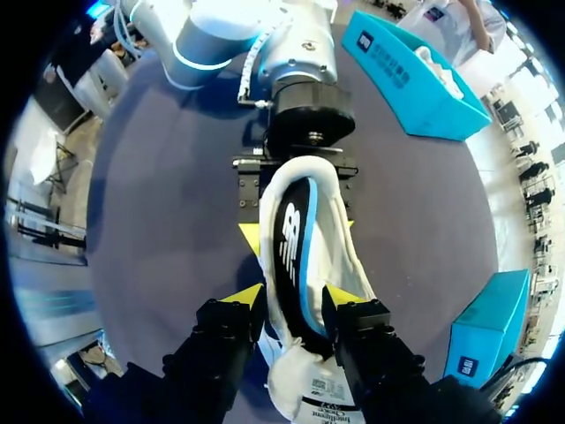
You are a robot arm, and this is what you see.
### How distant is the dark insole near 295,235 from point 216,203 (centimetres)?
14.2 cm

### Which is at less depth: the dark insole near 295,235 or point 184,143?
the dark insole near 295,235

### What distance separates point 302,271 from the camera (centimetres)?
11.4 cm

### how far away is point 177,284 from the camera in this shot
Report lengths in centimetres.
19.1 cm

